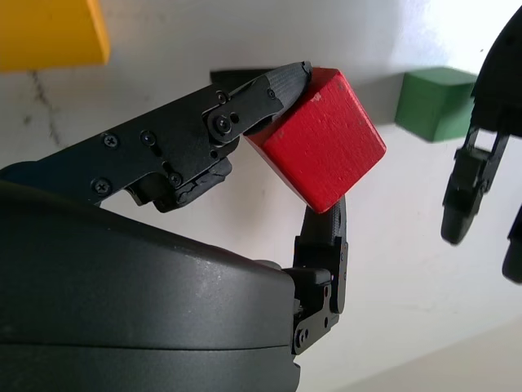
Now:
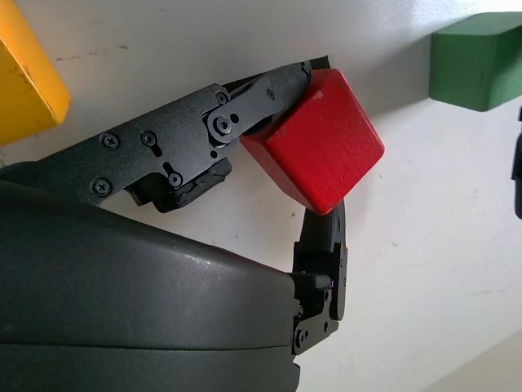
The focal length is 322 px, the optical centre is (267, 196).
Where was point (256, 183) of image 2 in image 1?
[239, 157]
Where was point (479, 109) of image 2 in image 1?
[427, 139]
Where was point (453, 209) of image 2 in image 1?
[397, 223]
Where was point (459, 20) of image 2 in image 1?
[428, 68]
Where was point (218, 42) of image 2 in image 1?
[237, 34]
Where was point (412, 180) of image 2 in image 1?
[367, 189]
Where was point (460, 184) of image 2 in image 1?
[406, 203]
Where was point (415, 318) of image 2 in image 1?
[347, 314]
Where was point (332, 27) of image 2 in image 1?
[328, 46]
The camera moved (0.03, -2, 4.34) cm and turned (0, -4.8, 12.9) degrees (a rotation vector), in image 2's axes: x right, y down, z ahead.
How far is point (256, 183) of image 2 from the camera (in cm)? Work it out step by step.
Same point in image 1: (239, 157)
Lens distortion: small
Without the rotation = (239, 157) rotated by (0, 4.8, -12.9) degrees = (258, 161)
Shift in y = 161 - 183 = -22 px
Pixels from centre = 161 - 196 = -35 px
Depth = (focal length × move down - pixels from centre × move ahead) / shift = (322 × (-2) - (-35) × 4.34) / (-22) = (-644 - (-151.9)) / (-22) = -492.1 / (-22) = 22.4 cm
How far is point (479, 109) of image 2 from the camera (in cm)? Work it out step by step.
Same point in image 1: (427, 139)
Lens distortion: small
Without the rotation = (427, 139) rotated by (0, 4.8, -12.9) degrees = (444, 97)
Shift in x = 444 - 479 = -35 px
Pixels from centre = 444 - 267 = 177 px
Depth = (focal length × move right - pixels from centre × move ahead) / shift = (322 × 0.03 - 177 × 4.34) / (-35) = (9.66 - 768.18) / (-35) = -758.52 / (-35) = 21.7 cm
